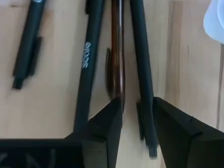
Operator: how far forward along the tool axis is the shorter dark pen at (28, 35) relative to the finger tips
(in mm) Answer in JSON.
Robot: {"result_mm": 24}
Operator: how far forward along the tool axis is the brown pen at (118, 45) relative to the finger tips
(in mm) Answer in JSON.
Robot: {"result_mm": 24}
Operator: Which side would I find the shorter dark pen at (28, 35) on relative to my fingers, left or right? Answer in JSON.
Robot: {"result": "left"}
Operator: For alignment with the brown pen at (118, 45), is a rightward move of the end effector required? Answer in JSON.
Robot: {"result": false}
